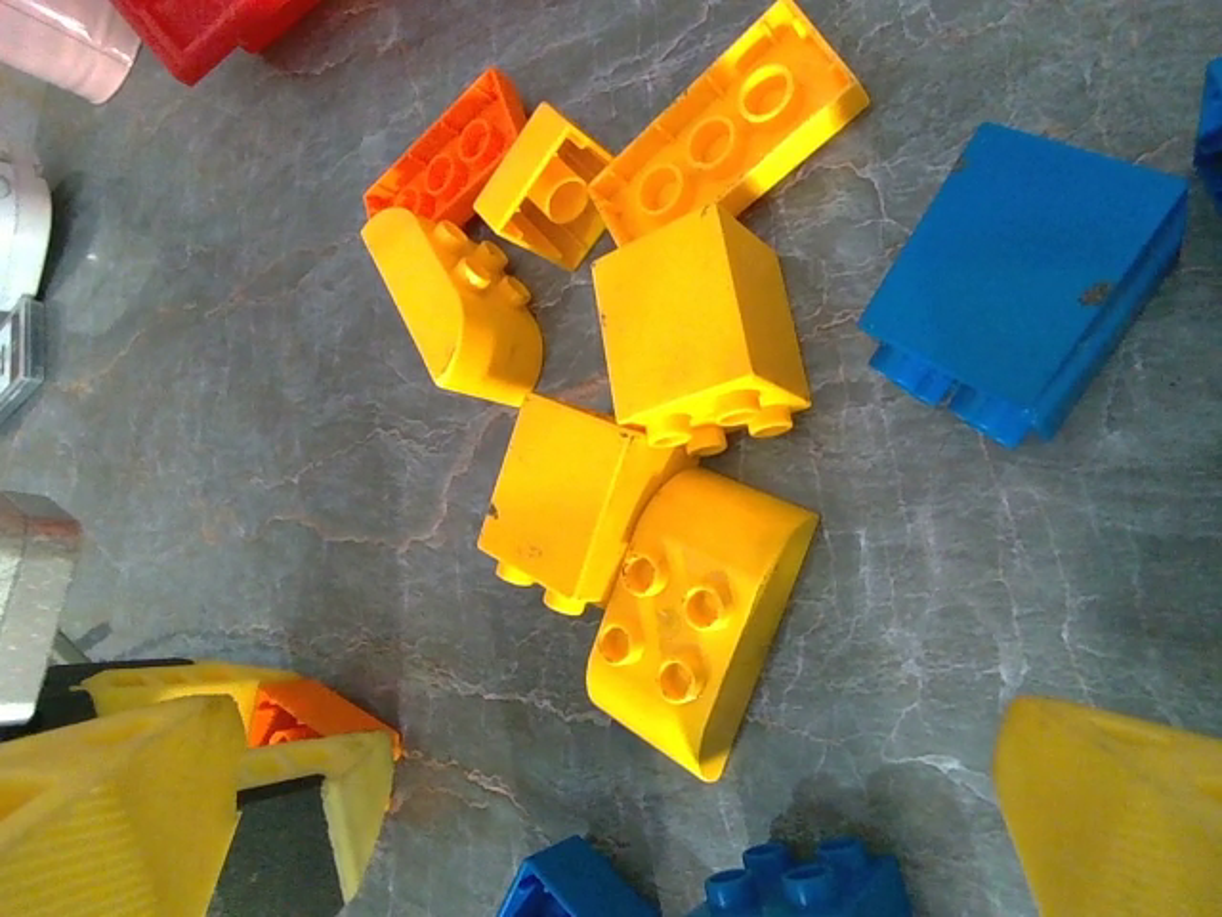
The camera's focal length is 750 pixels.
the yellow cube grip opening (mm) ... 43
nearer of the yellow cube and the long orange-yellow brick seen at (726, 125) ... yellow cube
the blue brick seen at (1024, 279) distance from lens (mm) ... 114
